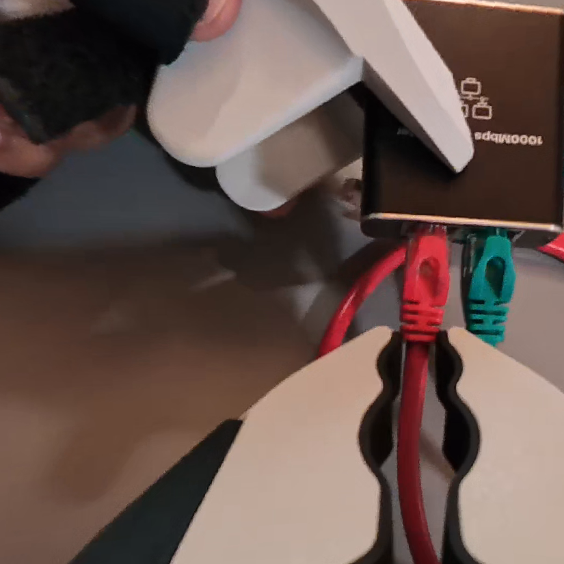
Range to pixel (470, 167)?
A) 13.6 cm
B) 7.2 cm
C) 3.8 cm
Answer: A)
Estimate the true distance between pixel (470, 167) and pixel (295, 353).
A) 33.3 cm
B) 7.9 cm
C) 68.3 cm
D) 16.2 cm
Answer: B)
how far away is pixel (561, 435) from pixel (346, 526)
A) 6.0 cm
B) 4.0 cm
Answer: B)
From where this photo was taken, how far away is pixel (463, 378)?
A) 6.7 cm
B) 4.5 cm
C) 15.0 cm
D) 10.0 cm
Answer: D)
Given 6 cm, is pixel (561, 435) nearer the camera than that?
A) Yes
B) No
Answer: B)
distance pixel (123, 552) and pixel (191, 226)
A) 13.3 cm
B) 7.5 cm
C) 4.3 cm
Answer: A)
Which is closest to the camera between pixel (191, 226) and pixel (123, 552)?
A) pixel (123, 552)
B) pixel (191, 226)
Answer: A)
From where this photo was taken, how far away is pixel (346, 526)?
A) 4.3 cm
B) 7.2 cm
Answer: B)
